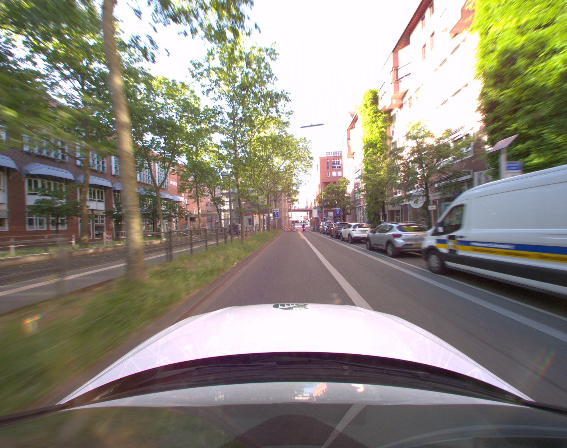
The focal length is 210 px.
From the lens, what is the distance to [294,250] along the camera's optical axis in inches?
485

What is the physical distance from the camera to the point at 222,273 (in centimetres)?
626

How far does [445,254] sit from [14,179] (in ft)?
122

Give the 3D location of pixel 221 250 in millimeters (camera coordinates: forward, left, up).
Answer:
(10095, 3151, -1296)

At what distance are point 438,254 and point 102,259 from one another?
48.1 feet

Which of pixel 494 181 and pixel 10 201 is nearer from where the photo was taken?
pixel 494 181

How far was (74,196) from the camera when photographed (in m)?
28.4

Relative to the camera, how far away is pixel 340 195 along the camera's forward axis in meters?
41.6

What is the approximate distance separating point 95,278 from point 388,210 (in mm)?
28887

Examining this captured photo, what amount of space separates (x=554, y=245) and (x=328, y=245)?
39.0ft

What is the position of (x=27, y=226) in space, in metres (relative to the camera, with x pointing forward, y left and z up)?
(23.29, 28.52, -0.38)

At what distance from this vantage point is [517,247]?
12.9 feet

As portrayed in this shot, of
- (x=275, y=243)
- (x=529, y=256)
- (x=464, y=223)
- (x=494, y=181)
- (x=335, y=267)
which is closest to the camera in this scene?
(x=529, y=256)

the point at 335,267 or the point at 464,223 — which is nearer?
the point at 464,223

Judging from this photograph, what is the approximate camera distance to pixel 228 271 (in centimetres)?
661

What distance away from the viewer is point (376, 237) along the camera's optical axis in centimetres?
1096

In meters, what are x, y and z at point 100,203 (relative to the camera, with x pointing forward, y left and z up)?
(31.41, 27.73, 2.86)

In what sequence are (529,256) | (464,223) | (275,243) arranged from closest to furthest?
(529,256), (464,223), (275,243)

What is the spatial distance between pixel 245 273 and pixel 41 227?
32583 millimetres

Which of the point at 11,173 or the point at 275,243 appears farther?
the point at 11,173

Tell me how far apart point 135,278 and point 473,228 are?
7.79 meters

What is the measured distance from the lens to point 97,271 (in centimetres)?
564

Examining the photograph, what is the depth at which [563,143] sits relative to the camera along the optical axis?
27.5 feet
